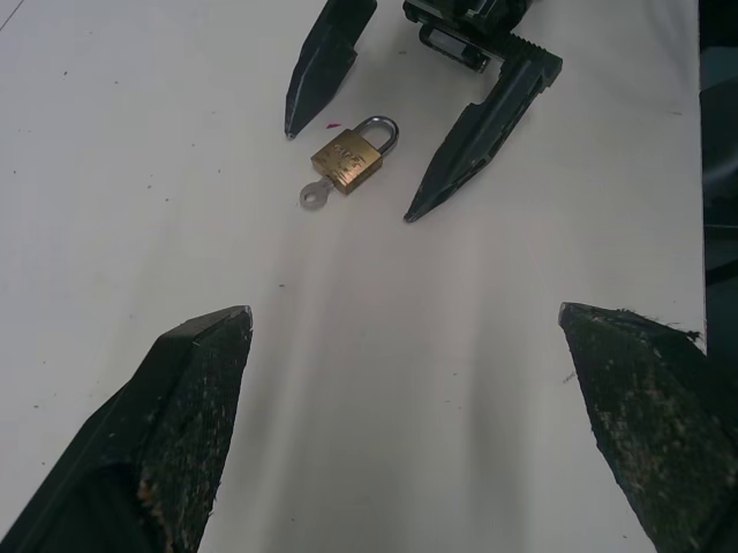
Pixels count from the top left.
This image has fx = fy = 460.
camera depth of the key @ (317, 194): 20 cm
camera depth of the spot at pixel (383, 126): 21 cm
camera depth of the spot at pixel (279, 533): 15 cm
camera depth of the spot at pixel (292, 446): 16 cm
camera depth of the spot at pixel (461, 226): 19 cm
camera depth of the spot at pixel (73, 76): 24 cm
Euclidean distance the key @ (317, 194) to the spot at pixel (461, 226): 6 cm
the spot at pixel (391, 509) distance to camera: 15 cm
